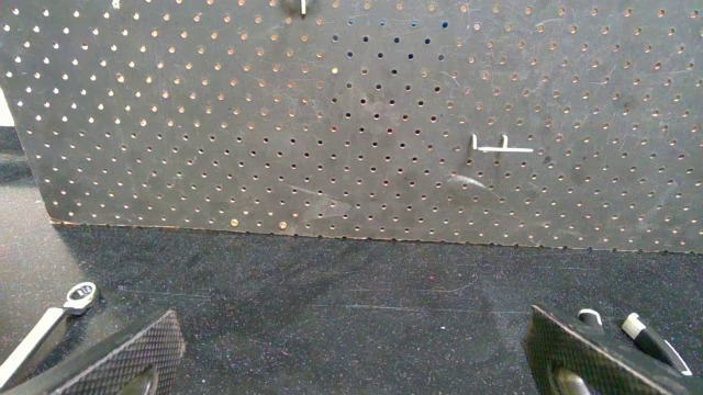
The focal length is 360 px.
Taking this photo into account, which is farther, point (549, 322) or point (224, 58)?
point (224, 58)

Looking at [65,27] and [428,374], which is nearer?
[428,374]

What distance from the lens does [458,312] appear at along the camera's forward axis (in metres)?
0.297

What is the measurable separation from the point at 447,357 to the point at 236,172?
251mm

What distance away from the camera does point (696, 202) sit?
0.343 m

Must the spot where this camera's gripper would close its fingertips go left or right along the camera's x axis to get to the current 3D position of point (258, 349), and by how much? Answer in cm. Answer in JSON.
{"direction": "left", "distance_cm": 6.3}

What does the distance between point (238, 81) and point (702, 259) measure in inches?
19.34

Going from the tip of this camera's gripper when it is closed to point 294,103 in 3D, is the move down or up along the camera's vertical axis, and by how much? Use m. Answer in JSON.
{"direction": "up", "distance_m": 0.122}

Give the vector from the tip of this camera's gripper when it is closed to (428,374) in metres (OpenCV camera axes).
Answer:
(0.059, 0.088, 0.152)

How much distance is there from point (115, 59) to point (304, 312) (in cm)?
27.8

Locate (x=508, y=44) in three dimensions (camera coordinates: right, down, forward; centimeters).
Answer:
(13.6, -12.8, 29.2)

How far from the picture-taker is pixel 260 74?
314 millimetres

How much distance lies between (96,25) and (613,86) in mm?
447

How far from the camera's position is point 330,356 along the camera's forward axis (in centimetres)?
26.0

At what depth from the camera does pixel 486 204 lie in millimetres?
355

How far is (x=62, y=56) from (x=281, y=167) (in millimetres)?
217

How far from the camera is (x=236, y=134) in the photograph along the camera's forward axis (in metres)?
0.339

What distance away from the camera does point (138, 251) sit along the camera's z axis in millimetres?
355

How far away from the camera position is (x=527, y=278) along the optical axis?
333 millimetres

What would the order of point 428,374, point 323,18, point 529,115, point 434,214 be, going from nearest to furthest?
point 428,374, point 323,18, point 529,115, point 434,214

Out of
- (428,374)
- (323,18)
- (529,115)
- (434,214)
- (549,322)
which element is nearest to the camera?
(549,322)

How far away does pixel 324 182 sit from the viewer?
1.162 ft

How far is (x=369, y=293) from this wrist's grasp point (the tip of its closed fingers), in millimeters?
223

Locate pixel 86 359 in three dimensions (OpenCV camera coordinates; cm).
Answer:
(-5.2, 3.3, 7.2)

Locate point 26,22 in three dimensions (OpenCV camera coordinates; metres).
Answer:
(-0.274, -0.152, 0.306)

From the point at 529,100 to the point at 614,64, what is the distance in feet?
0.229
